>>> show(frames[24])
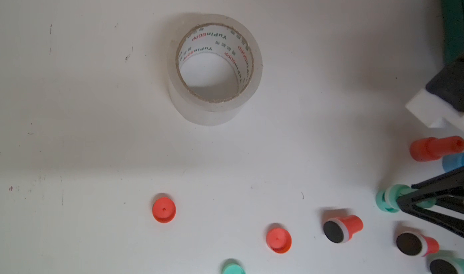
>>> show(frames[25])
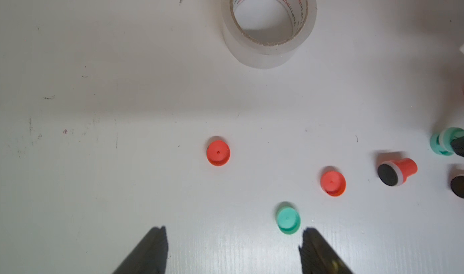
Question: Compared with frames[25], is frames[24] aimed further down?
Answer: no

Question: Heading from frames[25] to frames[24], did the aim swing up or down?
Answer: up

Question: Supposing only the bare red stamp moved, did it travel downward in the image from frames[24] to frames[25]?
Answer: no

